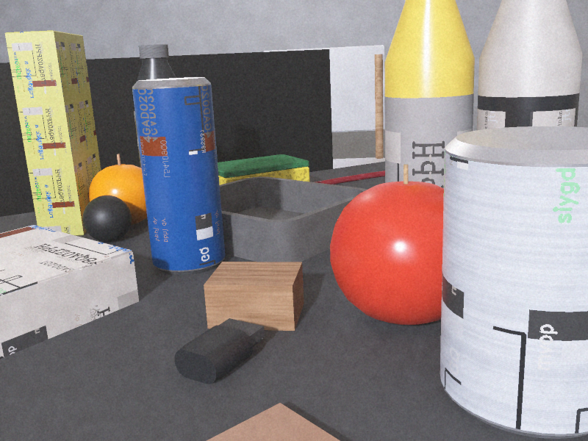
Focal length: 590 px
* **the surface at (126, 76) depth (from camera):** 34 inches
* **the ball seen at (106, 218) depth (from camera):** 19 inches
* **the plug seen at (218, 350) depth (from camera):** 11 inches
